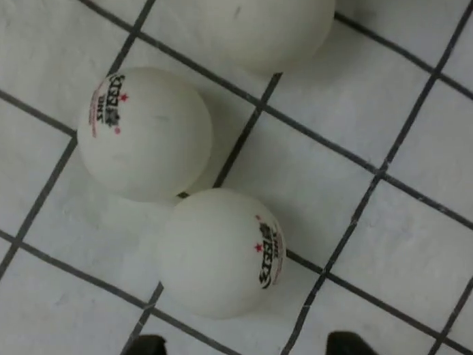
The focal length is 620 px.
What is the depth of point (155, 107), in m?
0.169
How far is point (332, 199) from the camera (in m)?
0.213
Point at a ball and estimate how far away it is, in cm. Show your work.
Pixel: (146, 132)
Endpoints: (119, 195), (173, 75)
Size in pixels = sqrt((173 - 119)^2 + (195 - 75)^2) = 132 px
Actual size: about 3.8 cm
Depth = focal length * actual size / size in pixels = 620 * 3.8 / 132 = 17.8 cm
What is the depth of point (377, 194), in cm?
21.5
